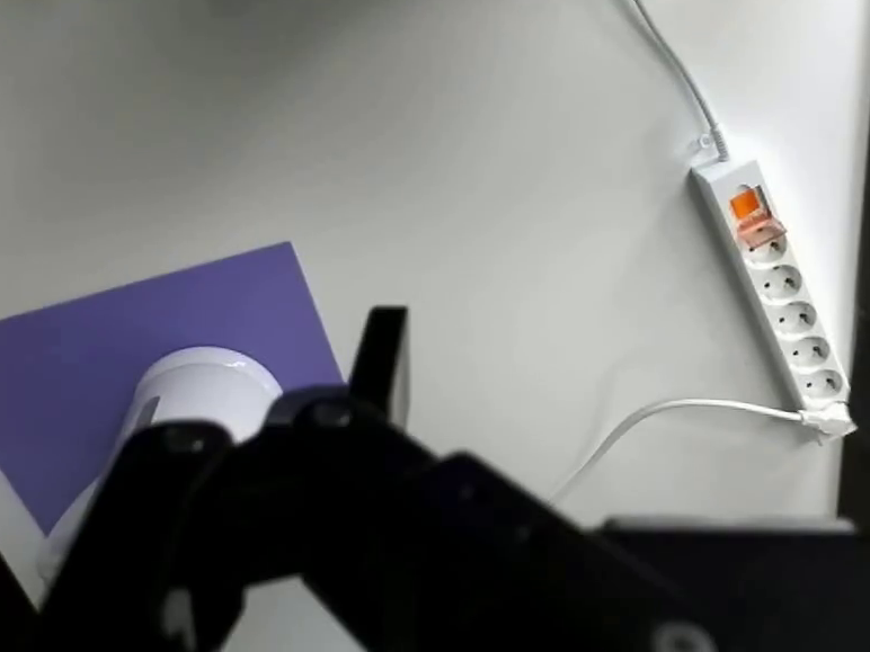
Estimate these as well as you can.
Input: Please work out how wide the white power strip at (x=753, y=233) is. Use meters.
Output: That'd be about 0.052 m.
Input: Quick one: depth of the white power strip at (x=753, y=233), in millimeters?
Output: About 740 mm from the camera.
